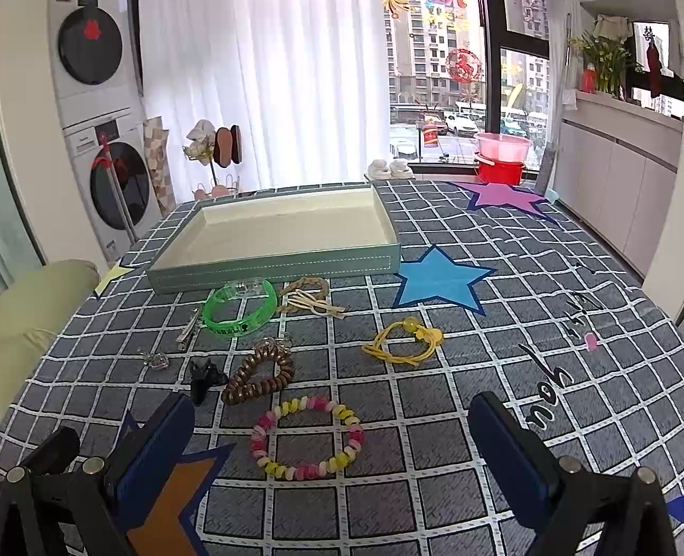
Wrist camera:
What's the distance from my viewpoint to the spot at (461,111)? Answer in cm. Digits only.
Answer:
188.2
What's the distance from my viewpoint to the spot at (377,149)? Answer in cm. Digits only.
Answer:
189.1
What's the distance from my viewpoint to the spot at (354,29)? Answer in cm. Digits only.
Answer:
146.2
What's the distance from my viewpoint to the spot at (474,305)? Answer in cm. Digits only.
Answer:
29.2
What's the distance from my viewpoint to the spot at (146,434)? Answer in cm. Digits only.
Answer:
7.1
